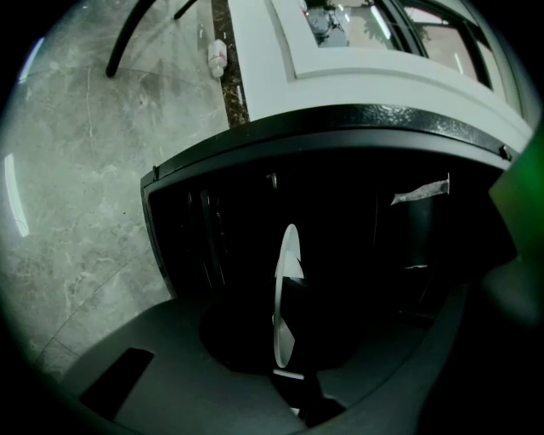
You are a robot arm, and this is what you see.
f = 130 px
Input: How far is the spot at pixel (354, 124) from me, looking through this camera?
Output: 63 millimeters
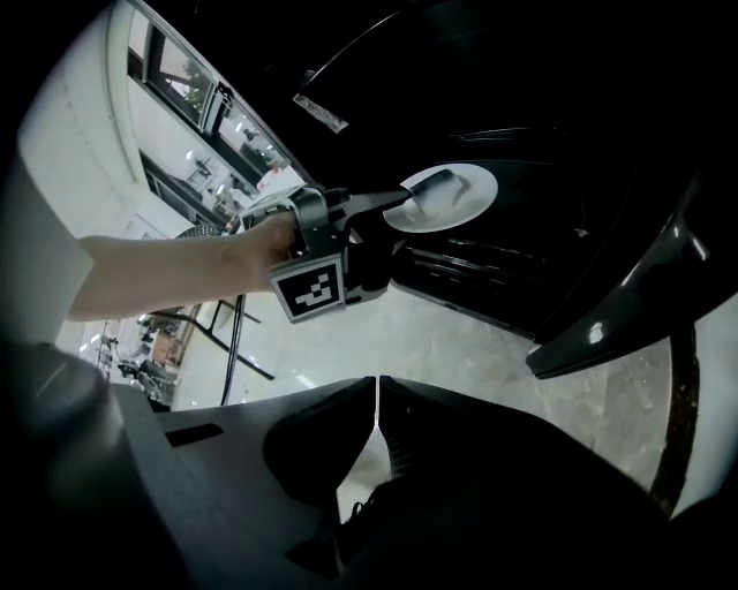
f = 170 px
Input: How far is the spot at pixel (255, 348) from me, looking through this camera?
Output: 759 millimeters
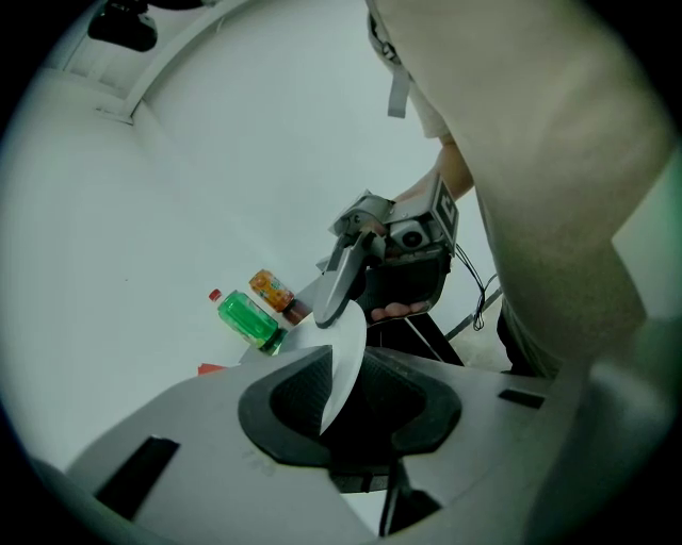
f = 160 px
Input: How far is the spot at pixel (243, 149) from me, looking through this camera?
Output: 536 millimeters
